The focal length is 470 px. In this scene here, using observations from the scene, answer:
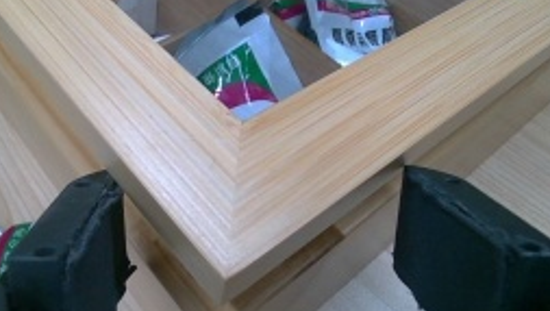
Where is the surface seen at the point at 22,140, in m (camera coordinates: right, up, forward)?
(-0.114, 0.007, 0.202)

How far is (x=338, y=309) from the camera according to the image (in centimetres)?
18.1

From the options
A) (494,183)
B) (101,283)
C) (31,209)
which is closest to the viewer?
(101,283)

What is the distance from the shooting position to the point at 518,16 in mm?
135

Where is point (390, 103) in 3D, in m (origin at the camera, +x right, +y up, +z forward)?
(0.023, 0.010, 0.099)

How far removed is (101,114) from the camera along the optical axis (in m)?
0.09

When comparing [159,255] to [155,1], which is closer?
[159,255]

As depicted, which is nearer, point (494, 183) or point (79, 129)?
point (79, 129)

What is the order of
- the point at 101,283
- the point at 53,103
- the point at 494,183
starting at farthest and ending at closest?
the point at 494,183, the point at 53,103, the point at 101,283

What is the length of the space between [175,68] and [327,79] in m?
0.03

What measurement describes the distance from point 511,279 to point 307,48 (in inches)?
3.87

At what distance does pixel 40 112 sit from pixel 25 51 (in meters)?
0.02

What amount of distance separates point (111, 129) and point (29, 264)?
0.03m

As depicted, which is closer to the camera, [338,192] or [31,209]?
[338,192]

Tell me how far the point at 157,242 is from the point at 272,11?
0.10 metres

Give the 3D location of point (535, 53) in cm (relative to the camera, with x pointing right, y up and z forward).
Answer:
(6.2, 2.4, 12.1)

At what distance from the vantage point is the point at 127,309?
170mm

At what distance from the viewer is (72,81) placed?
89mm

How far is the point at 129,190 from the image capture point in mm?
85

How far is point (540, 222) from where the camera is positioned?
8.43 inches

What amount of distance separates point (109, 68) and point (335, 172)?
0.05 m

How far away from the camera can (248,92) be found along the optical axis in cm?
15.6

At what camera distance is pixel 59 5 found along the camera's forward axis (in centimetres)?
10.5
